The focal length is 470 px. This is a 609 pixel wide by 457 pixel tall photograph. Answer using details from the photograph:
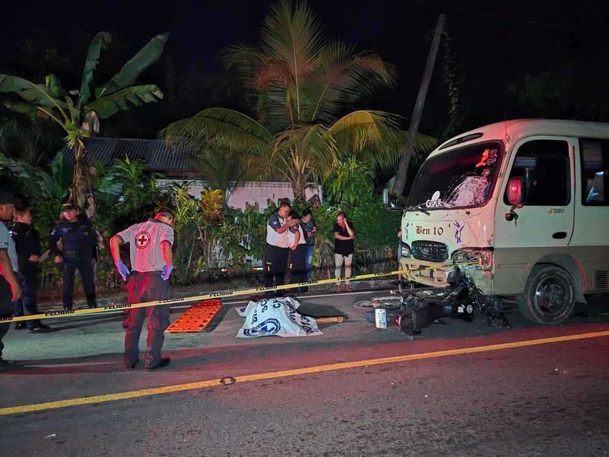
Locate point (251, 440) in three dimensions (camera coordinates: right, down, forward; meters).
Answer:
(-0.39, 1.54, 3.41)

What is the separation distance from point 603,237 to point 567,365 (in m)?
2.76

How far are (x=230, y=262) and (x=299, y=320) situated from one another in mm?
5143

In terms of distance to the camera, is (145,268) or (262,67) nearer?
(145,268)

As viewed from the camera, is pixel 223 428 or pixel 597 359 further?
pixel 597 359

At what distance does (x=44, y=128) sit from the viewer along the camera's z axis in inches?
559

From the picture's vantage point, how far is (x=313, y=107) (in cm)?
1137

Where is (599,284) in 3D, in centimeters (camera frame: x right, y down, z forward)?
(416, 79, 663)

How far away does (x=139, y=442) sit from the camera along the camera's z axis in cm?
344

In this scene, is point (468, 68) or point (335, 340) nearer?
point (335, 340)

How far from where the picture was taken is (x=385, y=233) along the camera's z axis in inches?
448

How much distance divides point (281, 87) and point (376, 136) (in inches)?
102

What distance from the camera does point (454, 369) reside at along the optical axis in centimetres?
474

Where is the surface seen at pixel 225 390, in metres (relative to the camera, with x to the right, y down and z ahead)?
(-0.74, 1.51, 4.39)

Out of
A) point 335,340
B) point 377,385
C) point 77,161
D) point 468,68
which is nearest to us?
point 377,385

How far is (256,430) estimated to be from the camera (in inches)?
140

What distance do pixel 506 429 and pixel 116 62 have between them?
26.5 metres

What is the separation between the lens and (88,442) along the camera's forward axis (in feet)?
11.4

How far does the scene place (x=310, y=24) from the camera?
1030cm

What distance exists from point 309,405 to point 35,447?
6.81ft

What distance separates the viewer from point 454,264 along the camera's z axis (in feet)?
21.0

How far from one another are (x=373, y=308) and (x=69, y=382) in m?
4.51

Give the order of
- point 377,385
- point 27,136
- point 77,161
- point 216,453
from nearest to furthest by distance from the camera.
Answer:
point 216,453
point 377,385
point 77,161
point 27,136
